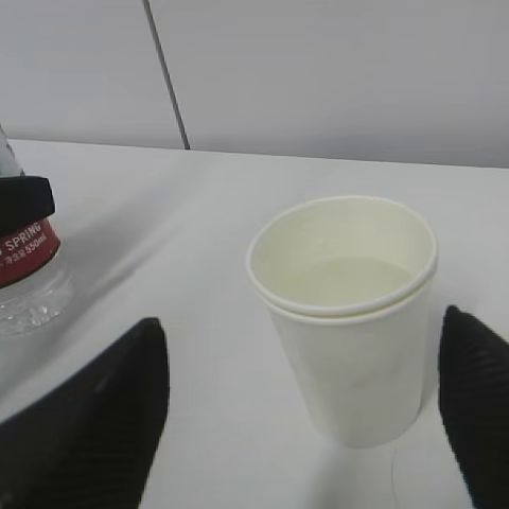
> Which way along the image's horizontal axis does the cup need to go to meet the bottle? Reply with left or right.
Left.
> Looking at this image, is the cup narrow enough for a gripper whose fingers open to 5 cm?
No.
